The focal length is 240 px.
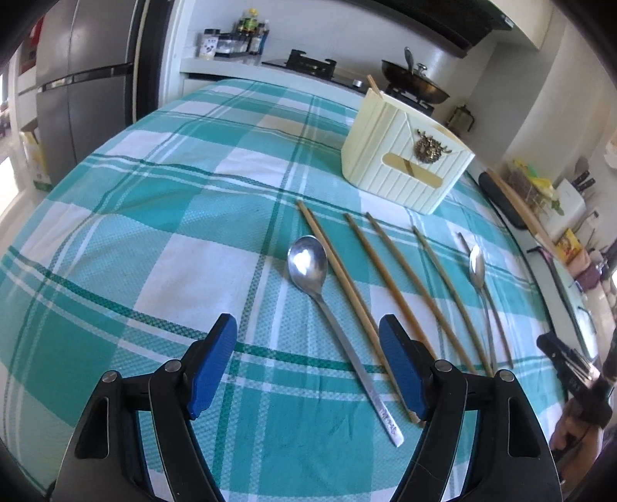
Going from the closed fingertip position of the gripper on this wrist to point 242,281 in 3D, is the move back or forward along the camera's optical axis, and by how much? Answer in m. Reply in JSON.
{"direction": "forward", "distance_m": 0.041}

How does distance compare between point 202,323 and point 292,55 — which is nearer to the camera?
point 202,323

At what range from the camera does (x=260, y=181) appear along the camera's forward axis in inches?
9.96

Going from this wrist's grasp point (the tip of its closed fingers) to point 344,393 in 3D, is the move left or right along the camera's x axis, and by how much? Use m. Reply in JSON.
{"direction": "right", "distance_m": 0.026}

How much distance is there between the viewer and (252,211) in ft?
0.720

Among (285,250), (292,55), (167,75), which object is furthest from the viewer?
(292,55)

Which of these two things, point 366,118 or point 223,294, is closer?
point 223,294

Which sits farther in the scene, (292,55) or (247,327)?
(292,55)

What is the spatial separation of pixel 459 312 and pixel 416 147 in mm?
202

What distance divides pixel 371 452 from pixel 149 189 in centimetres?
29.5

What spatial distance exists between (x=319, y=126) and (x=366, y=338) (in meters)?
0.413

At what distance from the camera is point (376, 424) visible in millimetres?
129

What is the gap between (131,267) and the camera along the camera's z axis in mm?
145

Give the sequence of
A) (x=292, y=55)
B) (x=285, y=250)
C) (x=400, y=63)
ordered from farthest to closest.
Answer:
1. (x=400, y=63)
2. (x=292, y=55)
3. (x=285, y=250)

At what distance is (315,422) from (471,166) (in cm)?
86.1

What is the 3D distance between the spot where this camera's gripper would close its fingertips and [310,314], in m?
0.042

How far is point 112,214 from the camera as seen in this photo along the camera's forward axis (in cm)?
16.3

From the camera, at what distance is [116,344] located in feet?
0.357

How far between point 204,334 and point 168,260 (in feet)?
0.217

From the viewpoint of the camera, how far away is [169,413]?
1.91 inches

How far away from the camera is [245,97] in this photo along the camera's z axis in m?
0.450

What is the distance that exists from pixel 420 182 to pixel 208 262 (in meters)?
0.278

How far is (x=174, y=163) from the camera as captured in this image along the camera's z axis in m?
0.231

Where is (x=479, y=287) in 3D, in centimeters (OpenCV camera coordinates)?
(23.8, 4.3, 26.3)

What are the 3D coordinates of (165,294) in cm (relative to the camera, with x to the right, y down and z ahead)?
(-9.8, 2.7, 14.4)

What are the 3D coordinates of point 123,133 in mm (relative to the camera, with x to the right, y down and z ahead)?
(-278, -187, 247)

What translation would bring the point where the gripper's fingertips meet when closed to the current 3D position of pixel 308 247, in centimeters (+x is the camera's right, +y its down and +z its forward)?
(0.2, -4.1, 4.9)
